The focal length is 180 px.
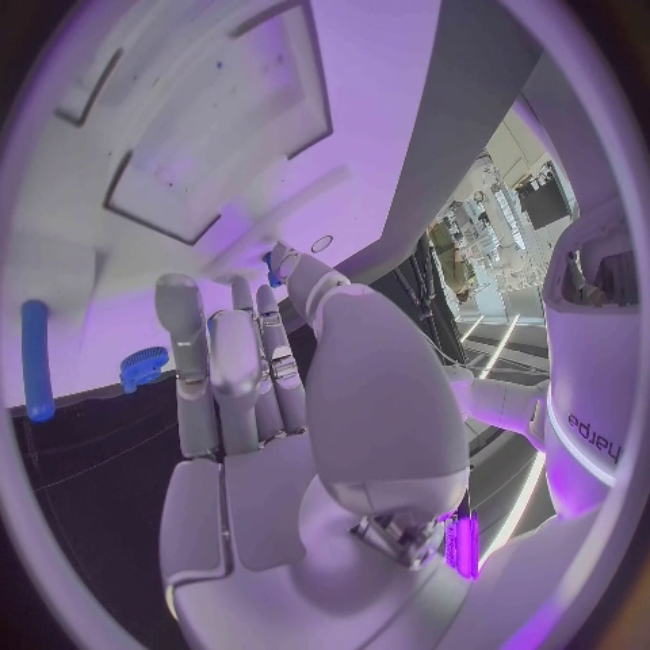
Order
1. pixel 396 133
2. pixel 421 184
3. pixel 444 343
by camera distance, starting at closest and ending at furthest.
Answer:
pixel 396 133 → pixel 421 184 → pixel 444 343

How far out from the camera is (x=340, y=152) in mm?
80

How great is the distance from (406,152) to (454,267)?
294.5 centimetres

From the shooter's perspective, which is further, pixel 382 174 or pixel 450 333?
pixel 450 333

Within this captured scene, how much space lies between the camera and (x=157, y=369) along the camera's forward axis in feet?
0.52

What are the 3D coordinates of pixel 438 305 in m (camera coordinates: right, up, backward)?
(0.982, 0.124, -1.314)

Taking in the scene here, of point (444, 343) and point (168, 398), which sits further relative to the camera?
point (444, 343)

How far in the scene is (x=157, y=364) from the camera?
6.11 inches

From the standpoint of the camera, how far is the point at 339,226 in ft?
0.51

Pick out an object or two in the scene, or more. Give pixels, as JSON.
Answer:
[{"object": "long blue peg", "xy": [38, 358]}]

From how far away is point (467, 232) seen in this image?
2.46m

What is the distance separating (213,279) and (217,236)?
42 mm

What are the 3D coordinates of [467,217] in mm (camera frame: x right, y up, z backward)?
(2587, 1486, -2333)

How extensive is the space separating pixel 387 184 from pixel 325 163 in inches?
2.86

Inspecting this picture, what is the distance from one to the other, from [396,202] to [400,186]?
0.087ft

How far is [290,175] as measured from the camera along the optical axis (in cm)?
7.9

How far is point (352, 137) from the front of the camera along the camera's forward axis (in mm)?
74

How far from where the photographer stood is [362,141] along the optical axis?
0.08m
